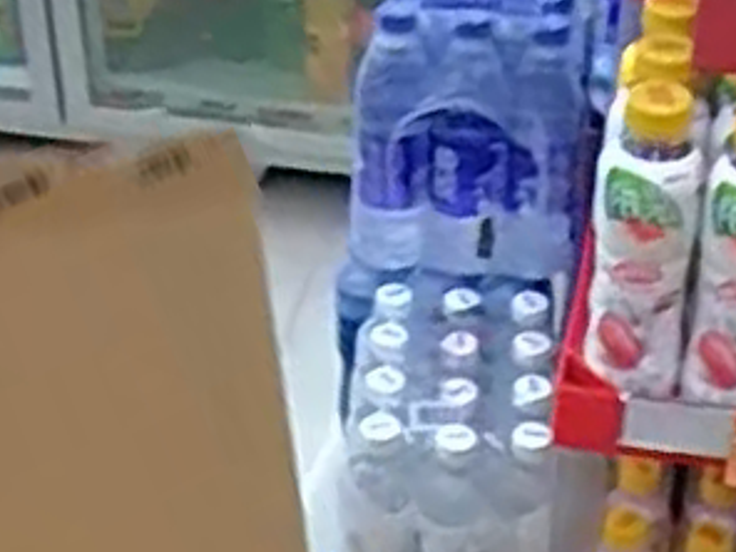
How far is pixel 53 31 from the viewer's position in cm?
265.0

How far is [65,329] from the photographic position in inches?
21.21

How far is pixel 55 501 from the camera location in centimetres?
55.5

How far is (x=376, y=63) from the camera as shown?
1177mm

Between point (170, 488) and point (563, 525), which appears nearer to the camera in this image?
point (170, 488)

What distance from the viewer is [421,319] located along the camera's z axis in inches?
47.48

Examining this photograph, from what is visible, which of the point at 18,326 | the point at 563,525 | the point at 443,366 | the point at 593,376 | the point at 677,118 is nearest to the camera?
the point at 18,326

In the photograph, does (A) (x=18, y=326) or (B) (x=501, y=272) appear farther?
(B) (x=501, y=272)

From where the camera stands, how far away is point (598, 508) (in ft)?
3.47

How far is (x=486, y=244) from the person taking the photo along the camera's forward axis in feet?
4.04

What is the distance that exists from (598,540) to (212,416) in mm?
560

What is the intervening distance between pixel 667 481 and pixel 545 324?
183mm

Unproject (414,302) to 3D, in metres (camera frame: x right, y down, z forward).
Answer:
(0.038, 0.022, 1.219)

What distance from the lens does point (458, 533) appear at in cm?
109.4

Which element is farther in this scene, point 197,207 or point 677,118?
point 677,118

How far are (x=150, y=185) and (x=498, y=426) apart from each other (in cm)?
60.4

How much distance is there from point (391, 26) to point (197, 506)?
648 mm

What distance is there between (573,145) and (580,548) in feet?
1.08

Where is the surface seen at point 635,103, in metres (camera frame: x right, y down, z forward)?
(0.159, -0.103, 0.862)

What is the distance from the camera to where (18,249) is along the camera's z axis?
52.5cm

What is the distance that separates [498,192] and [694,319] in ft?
1.10

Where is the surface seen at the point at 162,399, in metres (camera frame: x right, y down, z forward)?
(-0.077, 0.046, 0.560)

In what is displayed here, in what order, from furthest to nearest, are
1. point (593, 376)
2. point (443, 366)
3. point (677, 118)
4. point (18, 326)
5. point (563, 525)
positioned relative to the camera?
point (443, 366)
point (563, 525)
point (593, 376)
point (677, 118)
point (18, 326)
